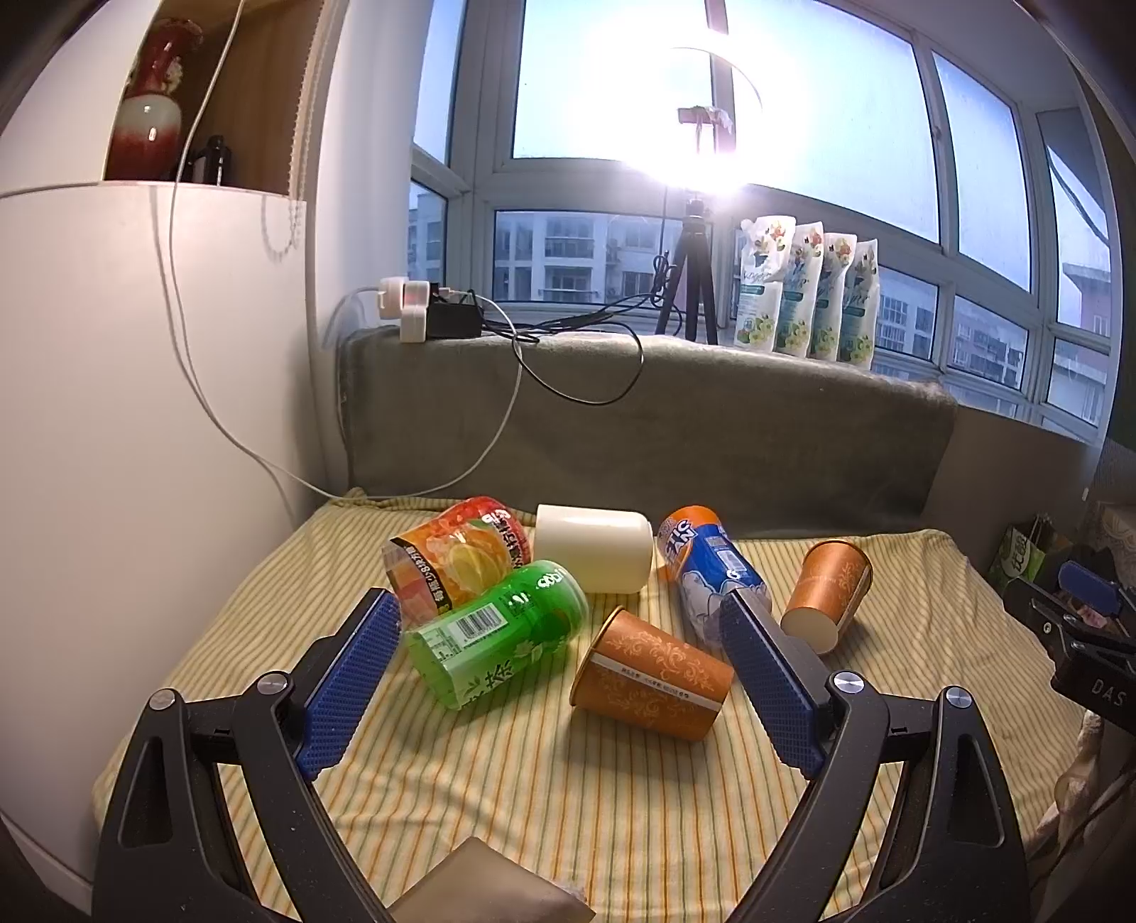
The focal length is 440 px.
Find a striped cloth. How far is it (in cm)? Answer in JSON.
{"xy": [540, 782], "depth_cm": 20.1}
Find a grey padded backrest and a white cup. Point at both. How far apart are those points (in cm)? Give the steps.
Grey padded backrest: at (640, 419), depth ≈ 47.0 cm
White cup: at (593, 544), depth ≈ 34.0 cm
Offset across the image ≈ 12.8 cm
Depth offset = 47.0 - 34.0 = 13.0 cm
Total distance = √(offset across the image² + depth offset²) = √(12.8² + 13.0²) = 18.2 cm
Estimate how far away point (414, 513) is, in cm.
47.9
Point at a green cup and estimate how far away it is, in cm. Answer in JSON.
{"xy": [498, 632], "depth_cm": 25.0}
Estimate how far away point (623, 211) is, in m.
1.044
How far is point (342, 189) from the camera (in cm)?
45.5
